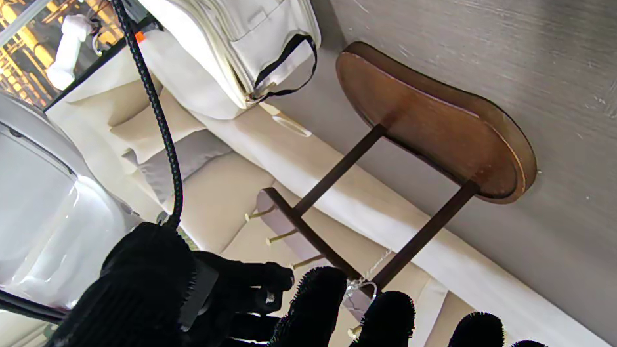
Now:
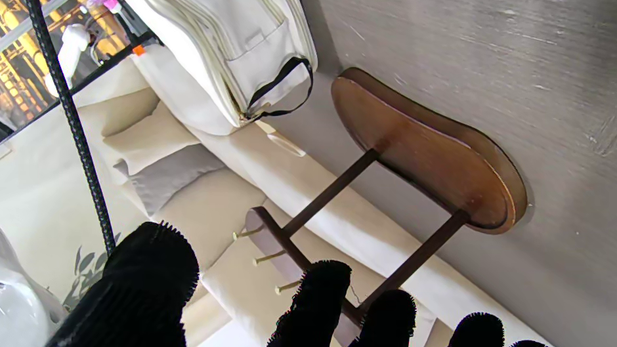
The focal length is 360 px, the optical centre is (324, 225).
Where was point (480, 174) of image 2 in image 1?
[488, 144]
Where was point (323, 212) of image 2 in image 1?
[331, 190]
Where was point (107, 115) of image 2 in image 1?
[112, 105]
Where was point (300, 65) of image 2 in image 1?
[304, 42]
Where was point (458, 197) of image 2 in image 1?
[467, 168]
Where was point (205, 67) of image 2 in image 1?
[210, 49]
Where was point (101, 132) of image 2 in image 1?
[107, 123]
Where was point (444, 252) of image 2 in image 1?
[452, 225]
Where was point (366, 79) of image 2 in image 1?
[371, 53]
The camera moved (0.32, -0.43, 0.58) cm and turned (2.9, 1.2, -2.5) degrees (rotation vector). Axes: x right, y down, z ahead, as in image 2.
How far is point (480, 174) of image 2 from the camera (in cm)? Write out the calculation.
In image 1: (488, 144)
Lens distortion: small
Without the rotation = (488, 144) rotated by (-2.9, -1.2, 2.5) degrees = (480, 170)
Disparity in y = 170 − 174 = -4 px, too small to triangulate
Estimated depth ≈ 28.5 cm
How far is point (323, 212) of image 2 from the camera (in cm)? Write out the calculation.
In image 1: (331, 190)
Lens distortion: small
Without the rotation = (331, 190) rotated by (-2.9, -1.2, 2.5) degrees = (325, 208)
Disparity in y = 208 − 212 = -4 px, too small to triangulate
Estimated depth ≈ 62.8 cm
